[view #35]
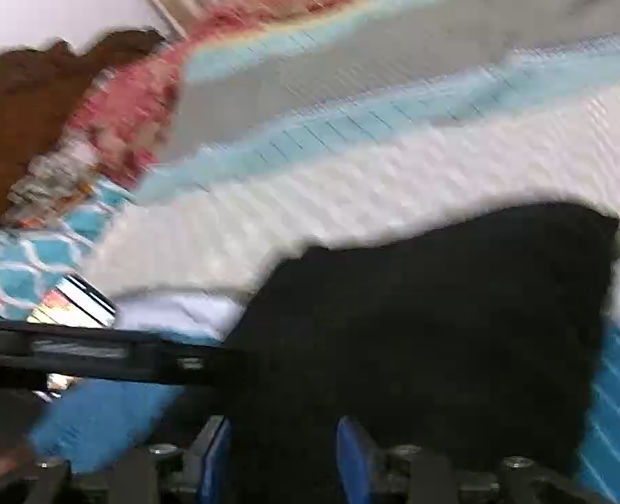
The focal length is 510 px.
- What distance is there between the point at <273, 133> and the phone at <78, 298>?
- approximately 16.0 in
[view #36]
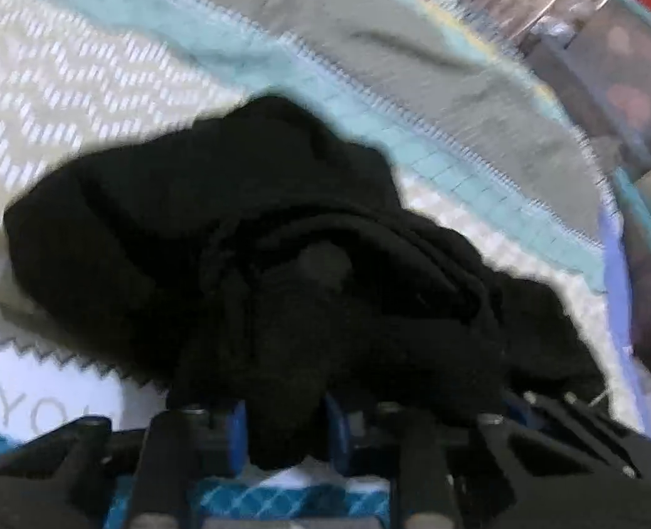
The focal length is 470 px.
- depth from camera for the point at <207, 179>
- approximately 6.6 in
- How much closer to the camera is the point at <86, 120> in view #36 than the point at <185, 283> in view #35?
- 13.4 in
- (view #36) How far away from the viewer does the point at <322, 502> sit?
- approximately 8.1 in
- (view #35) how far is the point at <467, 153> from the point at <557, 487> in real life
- approximately 18.7 in
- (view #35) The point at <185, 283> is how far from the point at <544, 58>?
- approximately 20.2 in
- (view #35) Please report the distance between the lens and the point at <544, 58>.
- approximately 21.4 in
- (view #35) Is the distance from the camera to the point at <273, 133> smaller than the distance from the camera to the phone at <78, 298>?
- no
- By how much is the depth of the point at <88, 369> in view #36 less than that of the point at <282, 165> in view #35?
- 22.7 in
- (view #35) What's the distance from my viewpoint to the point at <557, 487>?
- approximately 2.9 in
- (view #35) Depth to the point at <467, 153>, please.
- approximately 20.2 in
